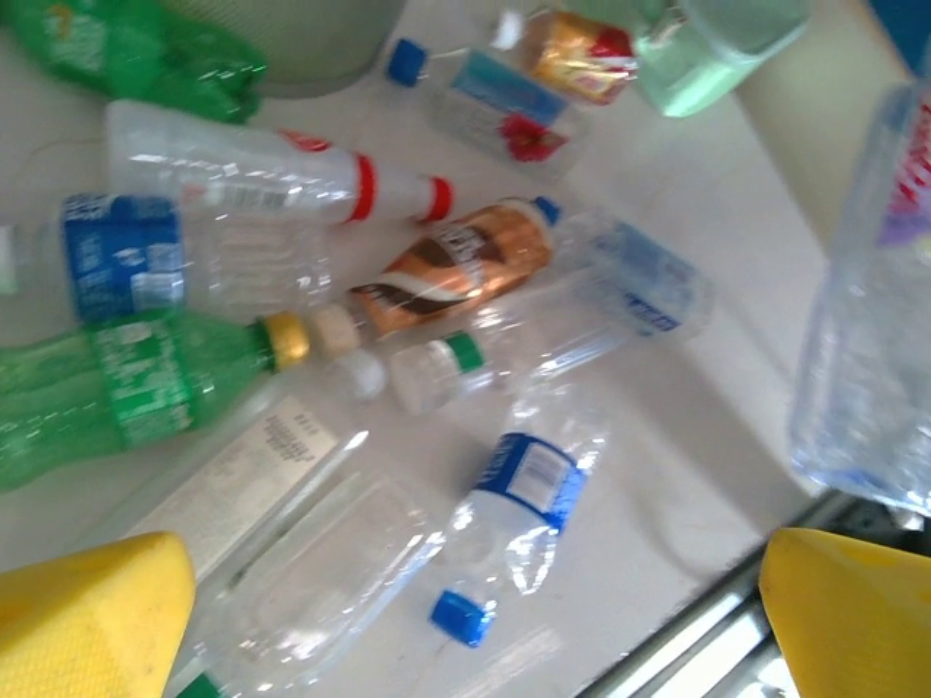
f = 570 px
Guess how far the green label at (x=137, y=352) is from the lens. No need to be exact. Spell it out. Twenty-five centimetres.
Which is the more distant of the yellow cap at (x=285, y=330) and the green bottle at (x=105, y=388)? The yellow cap.
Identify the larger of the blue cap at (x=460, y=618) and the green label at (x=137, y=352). The green label.
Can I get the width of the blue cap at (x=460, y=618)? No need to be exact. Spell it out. Two centimetres.
